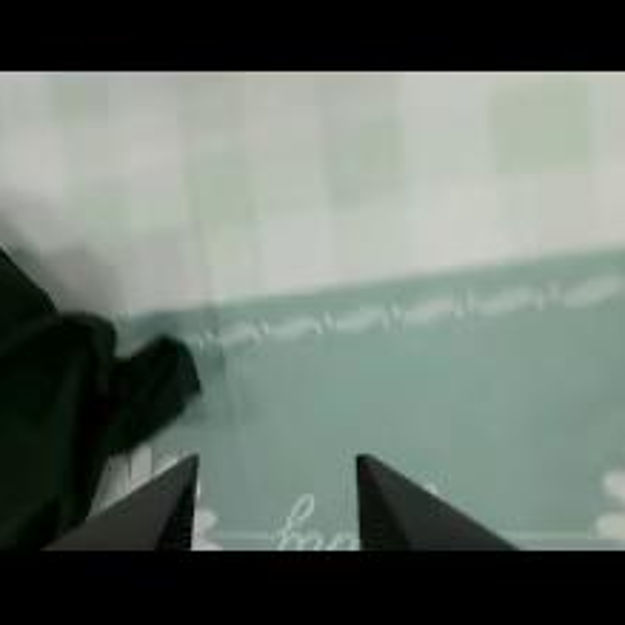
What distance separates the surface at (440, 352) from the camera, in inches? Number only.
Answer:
12.5
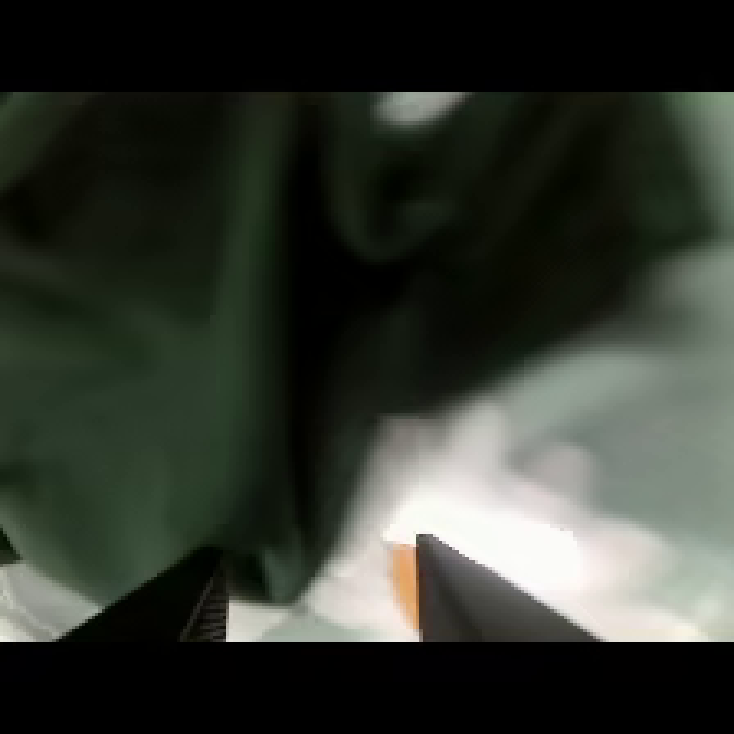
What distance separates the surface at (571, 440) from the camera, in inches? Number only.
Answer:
6.0
